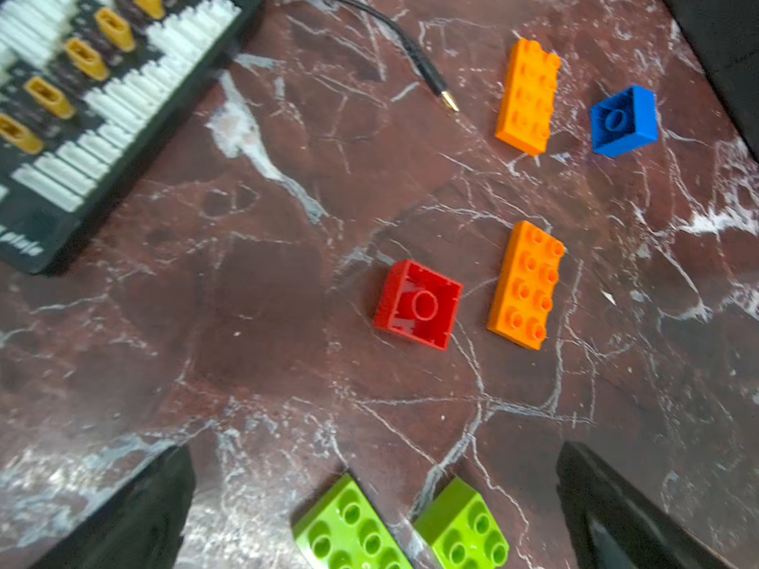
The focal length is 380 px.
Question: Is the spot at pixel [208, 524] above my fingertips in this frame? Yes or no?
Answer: No

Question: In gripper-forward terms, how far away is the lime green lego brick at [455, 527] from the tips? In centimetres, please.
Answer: 3.8 cm

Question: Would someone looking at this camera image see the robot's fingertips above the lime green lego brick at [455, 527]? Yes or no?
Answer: Yes

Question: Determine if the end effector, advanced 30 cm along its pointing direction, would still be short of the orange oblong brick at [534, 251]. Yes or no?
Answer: No

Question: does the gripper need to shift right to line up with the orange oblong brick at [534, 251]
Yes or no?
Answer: Yes

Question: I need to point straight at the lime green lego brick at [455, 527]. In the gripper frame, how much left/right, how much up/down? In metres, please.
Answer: 0.038 m to the right, then 0.098 m down

